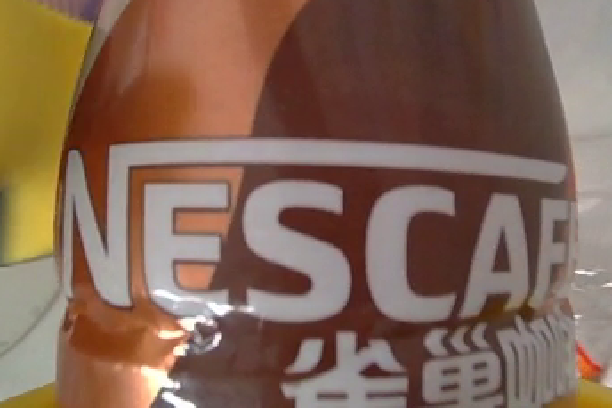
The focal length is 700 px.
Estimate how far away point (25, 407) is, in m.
0.079
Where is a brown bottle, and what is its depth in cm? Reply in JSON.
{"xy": [315, 367], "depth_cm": 5.1}
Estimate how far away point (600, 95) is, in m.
0.310
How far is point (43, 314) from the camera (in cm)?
47.2
